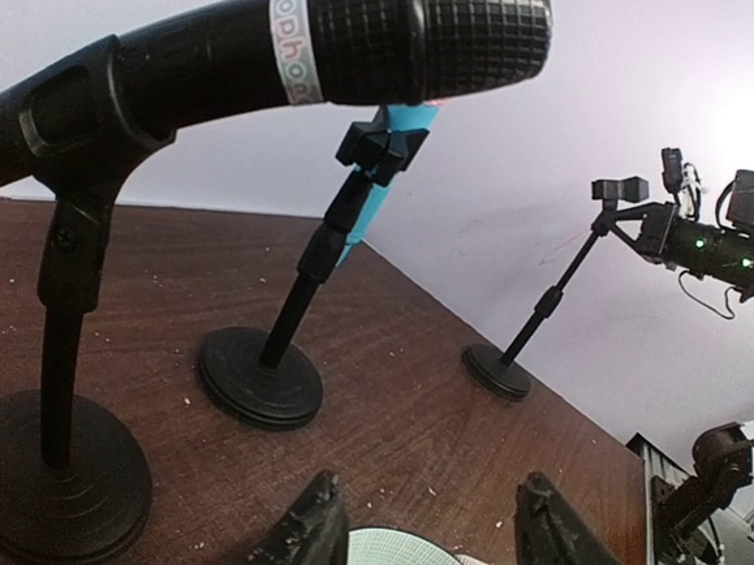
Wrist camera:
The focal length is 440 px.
(1) If the robot picked up the black microphone at column 400, row 25 and carried it over to the white bowl at column 374, row 546, would it move up or down in the image?
Solution: Down
(2) Versus the white bowl at column 374, row 546, is the black microphone at column 400, row 25 closer or farther in camera depth?
Solution: Closer
(3) State whether the gripper appears to the left or right of the white bowl at column 374, row 546 in the photo.
Solution: Right
